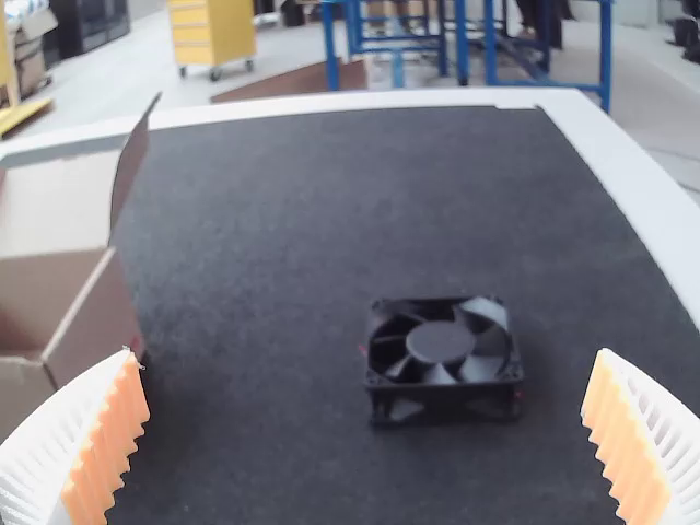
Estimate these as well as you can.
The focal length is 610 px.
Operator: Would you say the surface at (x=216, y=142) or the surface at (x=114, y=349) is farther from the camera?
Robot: surface at (x=216, y=142)
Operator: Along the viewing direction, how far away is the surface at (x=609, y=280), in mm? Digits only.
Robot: 466
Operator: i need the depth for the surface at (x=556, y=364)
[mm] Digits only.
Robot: 382
